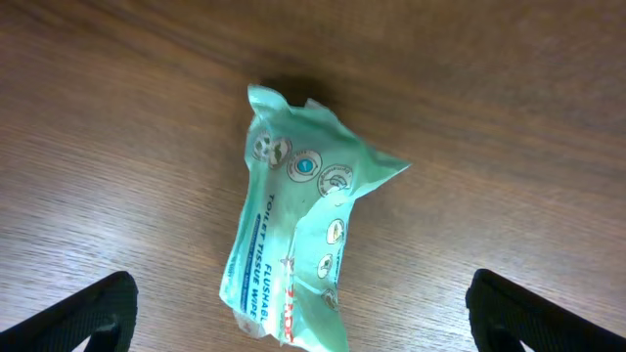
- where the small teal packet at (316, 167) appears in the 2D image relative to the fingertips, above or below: above
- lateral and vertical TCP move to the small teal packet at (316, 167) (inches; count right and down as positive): [0.1, -0.9]
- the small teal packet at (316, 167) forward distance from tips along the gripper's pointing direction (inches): 1.5
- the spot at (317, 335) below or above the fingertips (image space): below
